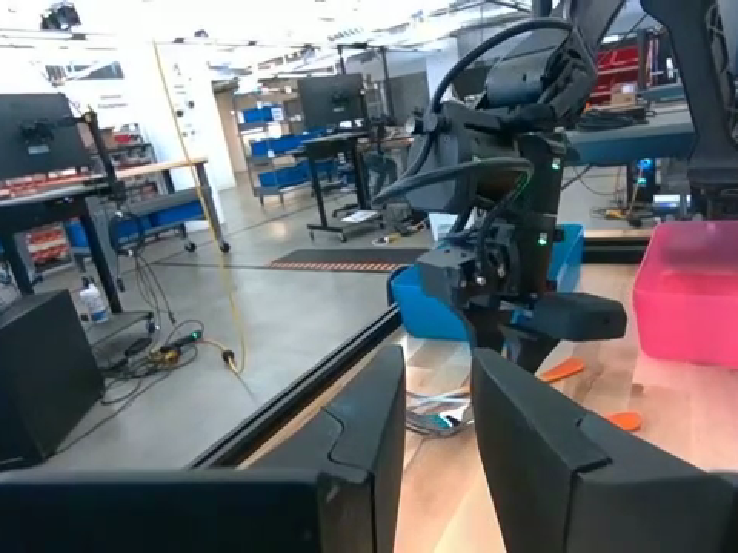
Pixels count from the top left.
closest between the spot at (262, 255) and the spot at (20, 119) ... The spot at (20, 119).
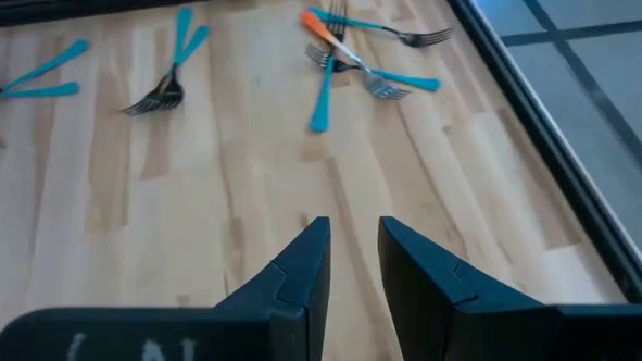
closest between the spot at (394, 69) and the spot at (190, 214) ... The spot at (190, 214).
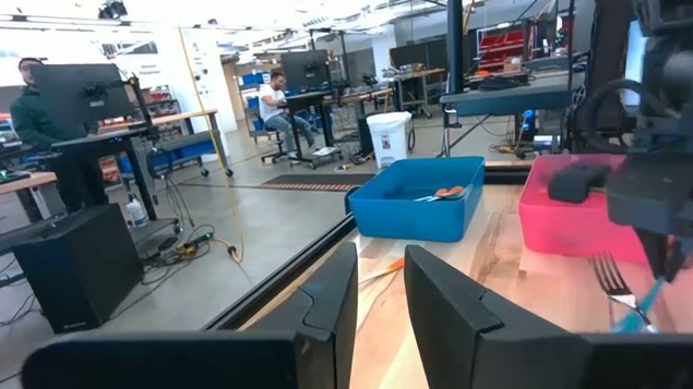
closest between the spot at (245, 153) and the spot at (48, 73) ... The spot at (48, 73).
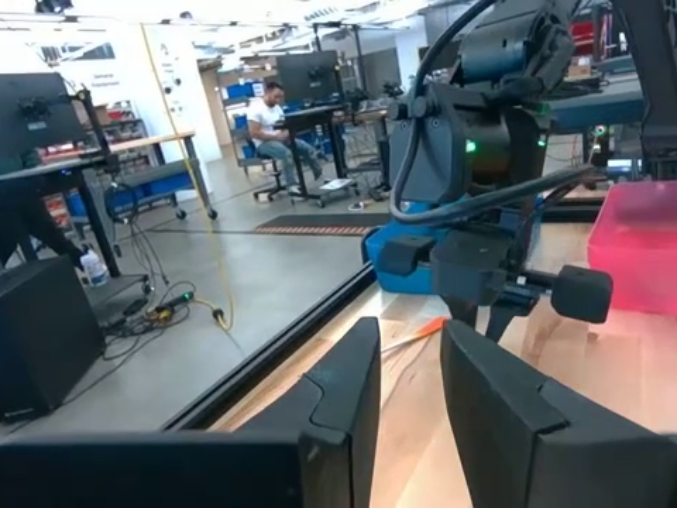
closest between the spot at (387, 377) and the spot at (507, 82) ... The spot at (507, 82).
